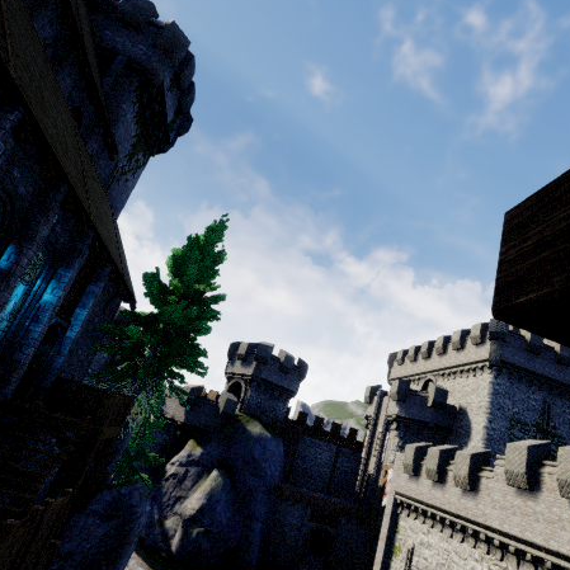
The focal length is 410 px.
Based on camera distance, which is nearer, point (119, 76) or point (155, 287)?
point (155, 287)

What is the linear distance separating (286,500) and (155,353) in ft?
70.1

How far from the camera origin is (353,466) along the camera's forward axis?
138ft

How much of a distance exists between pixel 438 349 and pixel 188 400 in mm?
24879

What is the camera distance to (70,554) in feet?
45.5

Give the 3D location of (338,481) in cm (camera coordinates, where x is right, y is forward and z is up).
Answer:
(569, 4128, -2051)

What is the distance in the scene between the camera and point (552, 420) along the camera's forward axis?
31651 mm

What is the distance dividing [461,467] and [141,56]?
27706 mm

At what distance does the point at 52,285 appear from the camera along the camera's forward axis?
535 inches

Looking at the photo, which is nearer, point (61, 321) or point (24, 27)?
point (24, 27)

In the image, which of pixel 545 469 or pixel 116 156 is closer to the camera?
pixel 545 469

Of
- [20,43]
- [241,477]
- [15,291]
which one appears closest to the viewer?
[20,43]

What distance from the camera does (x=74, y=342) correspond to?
53.1 ft

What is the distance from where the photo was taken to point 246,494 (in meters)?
32.3

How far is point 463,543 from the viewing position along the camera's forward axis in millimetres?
20048

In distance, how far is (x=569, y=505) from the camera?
1467 centimetres

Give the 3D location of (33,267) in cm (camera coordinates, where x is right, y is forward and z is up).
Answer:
(-725, 1241, 48)

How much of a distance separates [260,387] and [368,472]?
13.3m

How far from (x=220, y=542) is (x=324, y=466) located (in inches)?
606

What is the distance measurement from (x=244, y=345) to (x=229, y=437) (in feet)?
31.3

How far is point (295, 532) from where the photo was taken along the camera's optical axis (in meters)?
32.9

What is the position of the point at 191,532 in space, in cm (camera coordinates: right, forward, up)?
(-651, 2874, -1756)

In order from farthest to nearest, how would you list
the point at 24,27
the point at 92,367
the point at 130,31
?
1. the point at 92,367
2. the point at 130,31
3. the point at 24,27
